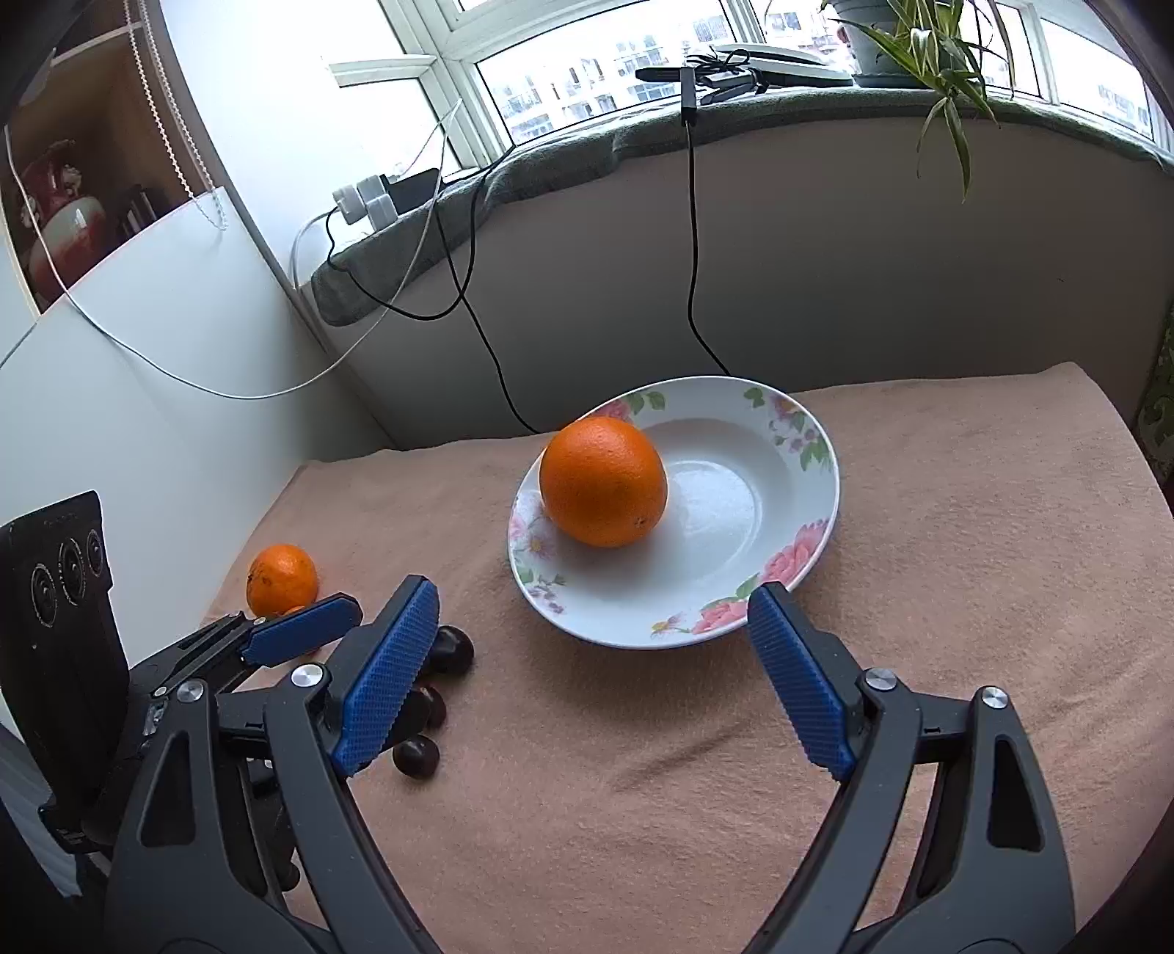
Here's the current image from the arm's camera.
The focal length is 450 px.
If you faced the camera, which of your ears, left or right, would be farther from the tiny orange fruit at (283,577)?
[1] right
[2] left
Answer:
2
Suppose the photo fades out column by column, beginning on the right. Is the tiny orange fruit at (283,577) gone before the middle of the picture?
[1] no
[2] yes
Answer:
1
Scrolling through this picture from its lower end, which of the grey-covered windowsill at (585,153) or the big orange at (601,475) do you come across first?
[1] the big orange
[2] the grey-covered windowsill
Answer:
1
